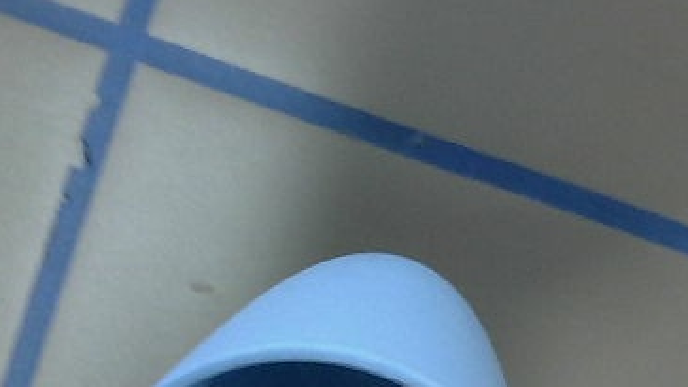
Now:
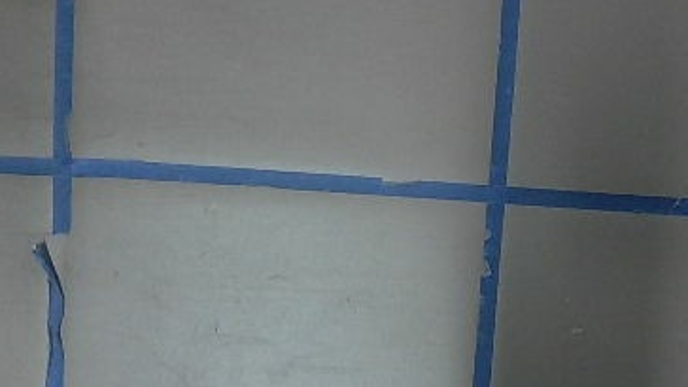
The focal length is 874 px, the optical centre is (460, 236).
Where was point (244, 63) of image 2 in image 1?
out of view
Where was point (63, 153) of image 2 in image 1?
out of view
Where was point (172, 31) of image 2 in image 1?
out of view
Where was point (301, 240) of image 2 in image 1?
out of view
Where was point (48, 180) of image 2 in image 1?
out of view
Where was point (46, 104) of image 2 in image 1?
out of view
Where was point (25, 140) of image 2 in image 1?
out of view
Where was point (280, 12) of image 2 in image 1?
out of view
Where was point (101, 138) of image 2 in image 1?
out of view
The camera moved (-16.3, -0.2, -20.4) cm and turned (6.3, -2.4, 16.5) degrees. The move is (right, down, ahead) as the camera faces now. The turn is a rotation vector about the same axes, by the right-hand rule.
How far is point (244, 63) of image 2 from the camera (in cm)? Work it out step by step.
In image 1: out of view, so can't triangulate
Depth ≈ 47.9 cm
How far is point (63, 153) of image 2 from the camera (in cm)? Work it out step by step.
In image 1: out of view, so can't triangulate
Depth ≈ 48.2 cm
